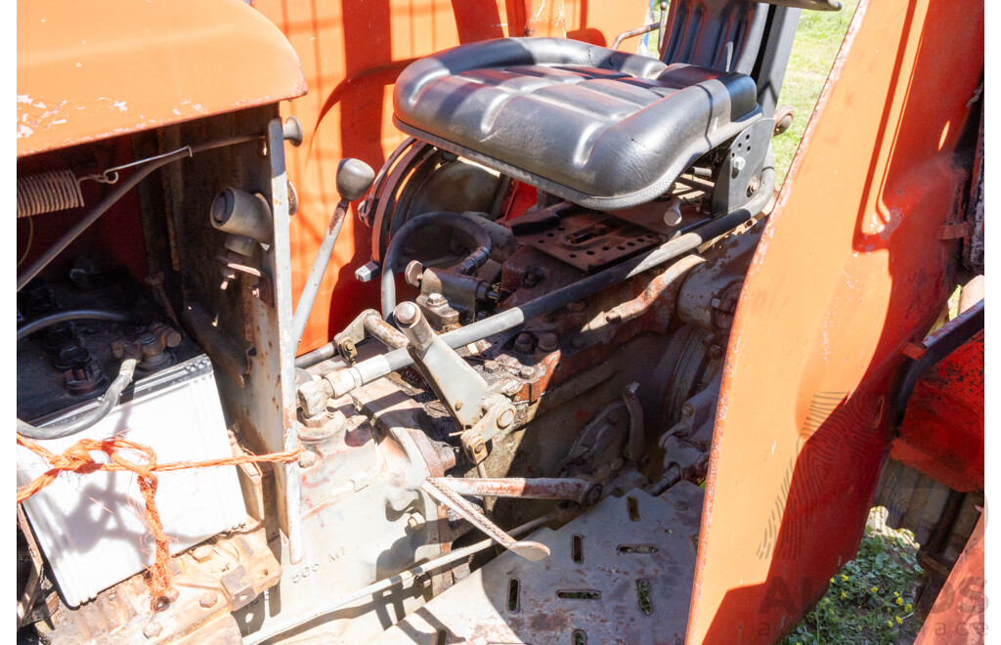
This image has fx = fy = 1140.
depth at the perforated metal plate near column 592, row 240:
177.8 cm
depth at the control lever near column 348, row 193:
135.9 cm
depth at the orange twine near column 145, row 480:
116.6 cm
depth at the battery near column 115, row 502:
122.9 cm
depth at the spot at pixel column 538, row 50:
181.6 cm
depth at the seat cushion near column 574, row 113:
149.1 cm
